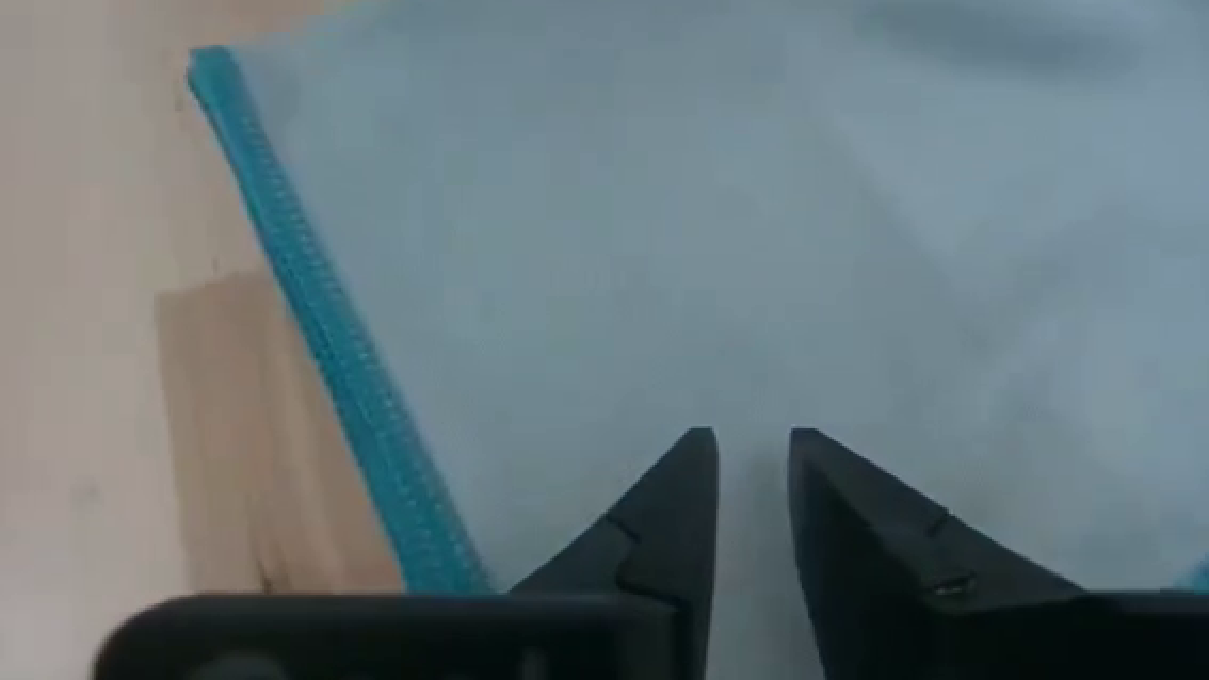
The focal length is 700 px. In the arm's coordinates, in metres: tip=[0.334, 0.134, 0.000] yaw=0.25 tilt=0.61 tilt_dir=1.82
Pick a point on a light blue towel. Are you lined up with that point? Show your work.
Light blue towel: pixel (917, 199)
Spot straight below the gripper: (745, 458)
Error right in the image ≈ 0.035 m
Error up in the image ≈ 0.050 m
Image right, in the arm's axes = (cos(yaw), sin(yaw)) = (cos(0.25), sin(0.25)) = (0.969, 0.247)
Image up, in the arm's axes = (-sin(yaw), cos(yaw)) = (-0.247, 0.969)
Move = error right · image right + error up · image up = 0.035 · (0.969, 0.247) + 0.050 · (-0.247, 0.969) = (0.022, 0.057) m
Target = tip + move = (0.334, 0.134) + (0.022, 0.057) = (0.356, 0.191) m
Distance to move = √(0.022² + 0.057²) = 0.061 m
Lined up (within 0.02 m)? 0.061 ≥ 0.02, so no
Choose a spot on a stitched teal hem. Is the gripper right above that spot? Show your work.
Stitched teal hem: pixel (438, 561)
Spot straight below the gripper: (745, 458)
Error right in the image ≈ -0.051 m
Error up in the image ≈ -0.018 m
Image right, in the arm's axes = (cos(yaw), sin(yaw)) = (cos(0.25), sin(0.25)) = (0.969, 0.247)
Image up, in the arm's axes = (-sin(yaw), cos(yaw)) = (-0.247, 0.969)
Move = error right · image right + error up · image up = -0.051 · (0.969, 0.247) + (-0.018) · (-0.247, 0.969) = (-0.045, -0.030) m
Target = tip + move = (0.334, 0.134) + (-0.045, -0.030) = (0.289, 0.104) m
Distance to move = √((-0.045)² + (-0.030)²) = 0.054 m
Lined up (within 0.02 m)? 0.054 ≥ 0.02, so no
